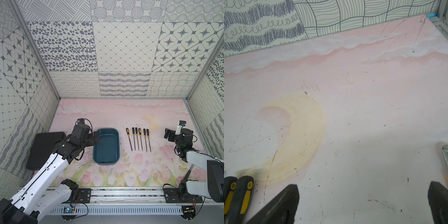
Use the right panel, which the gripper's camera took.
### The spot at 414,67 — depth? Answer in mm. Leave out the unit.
246

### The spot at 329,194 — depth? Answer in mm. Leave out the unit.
175

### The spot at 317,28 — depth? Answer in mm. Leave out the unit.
418

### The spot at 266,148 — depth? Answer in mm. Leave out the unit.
240

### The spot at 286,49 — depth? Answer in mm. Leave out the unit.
398

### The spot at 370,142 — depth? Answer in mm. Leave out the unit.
193

